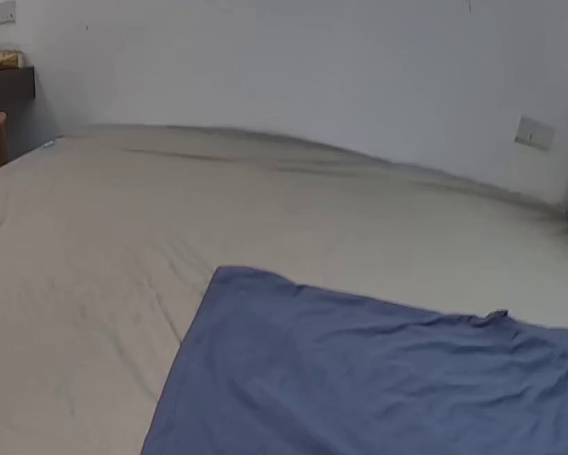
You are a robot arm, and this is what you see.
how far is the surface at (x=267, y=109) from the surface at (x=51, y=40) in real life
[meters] I get 0.91 m.
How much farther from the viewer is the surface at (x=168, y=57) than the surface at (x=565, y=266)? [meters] The surface at (x=168, y=57) sits 0.43 m further back.
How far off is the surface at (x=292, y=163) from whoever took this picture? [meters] Depth: 1.20 m.
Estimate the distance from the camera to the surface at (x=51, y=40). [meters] Approximately 1.29 m.
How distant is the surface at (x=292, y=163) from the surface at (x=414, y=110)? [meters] They're about 0.53 m apart.
